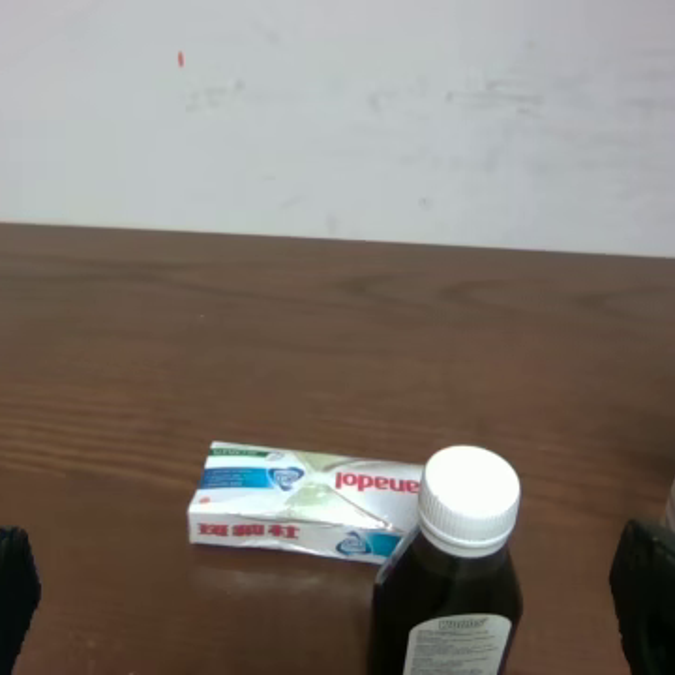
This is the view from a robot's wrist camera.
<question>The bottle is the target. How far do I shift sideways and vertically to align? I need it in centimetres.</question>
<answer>right 4.3 centimetres; down 8.4 centimetres</answer>
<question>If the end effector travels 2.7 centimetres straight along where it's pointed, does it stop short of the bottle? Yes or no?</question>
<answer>yes</answer>
